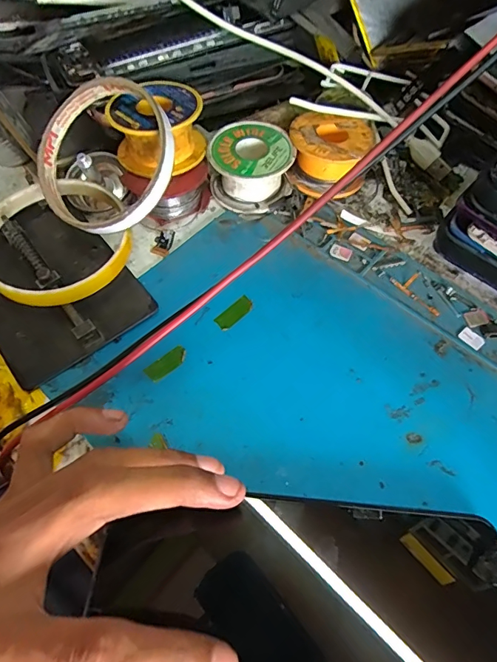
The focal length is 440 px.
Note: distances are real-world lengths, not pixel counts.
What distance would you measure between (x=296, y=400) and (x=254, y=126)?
0.175m

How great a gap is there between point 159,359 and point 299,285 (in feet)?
0.293

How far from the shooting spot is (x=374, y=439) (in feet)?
0.685

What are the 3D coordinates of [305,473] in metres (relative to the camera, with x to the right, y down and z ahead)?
(0.026, 0.065, 0.199)

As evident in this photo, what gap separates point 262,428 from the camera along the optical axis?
0.209 meters

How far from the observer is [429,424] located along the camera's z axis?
0.213 meters

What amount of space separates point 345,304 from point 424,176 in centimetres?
11.7

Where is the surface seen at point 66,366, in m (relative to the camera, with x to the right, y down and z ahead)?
(-0.092, 0.018, 0.221)

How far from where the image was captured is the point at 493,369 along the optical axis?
22.6cm

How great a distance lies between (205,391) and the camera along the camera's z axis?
218mm

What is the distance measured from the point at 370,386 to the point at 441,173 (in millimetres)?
160

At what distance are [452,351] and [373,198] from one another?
0.116m

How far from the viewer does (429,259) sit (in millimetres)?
266

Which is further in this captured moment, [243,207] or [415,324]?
[243,207]

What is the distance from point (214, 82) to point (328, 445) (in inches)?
9.50

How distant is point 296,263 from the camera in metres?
0.259

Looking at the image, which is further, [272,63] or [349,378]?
[272,63]

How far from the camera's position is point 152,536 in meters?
0.209

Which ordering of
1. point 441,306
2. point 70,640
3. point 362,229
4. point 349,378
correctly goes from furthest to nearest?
point 362,229 → point 441,306 → point 349,378 → point 70,640

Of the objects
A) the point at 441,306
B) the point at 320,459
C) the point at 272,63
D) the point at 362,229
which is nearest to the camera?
the point at 320,459

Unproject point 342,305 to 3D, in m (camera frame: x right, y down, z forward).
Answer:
(0.053, -0.014, 0.247)

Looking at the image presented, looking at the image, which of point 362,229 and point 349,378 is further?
point 362,229

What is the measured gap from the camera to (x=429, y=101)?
0.621ft
